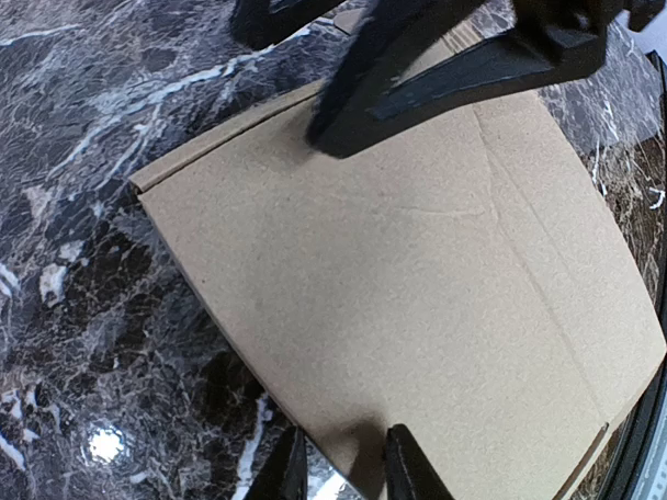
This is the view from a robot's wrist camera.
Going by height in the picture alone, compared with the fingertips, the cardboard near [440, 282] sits higher.
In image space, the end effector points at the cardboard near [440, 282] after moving up.
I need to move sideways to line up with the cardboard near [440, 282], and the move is 2.6 cm to the right.
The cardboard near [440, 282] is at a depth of 10.8 cm.
